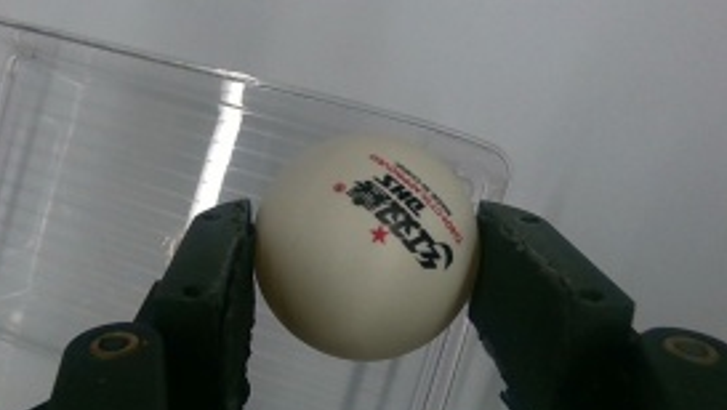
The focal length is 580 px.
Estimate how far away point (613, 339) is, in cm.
6.7
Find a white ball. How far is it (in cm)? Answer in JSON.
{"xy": [366, 235], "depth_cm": 8.1}
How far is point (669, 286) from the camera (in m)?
0.256
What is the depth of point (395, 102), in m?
0.278
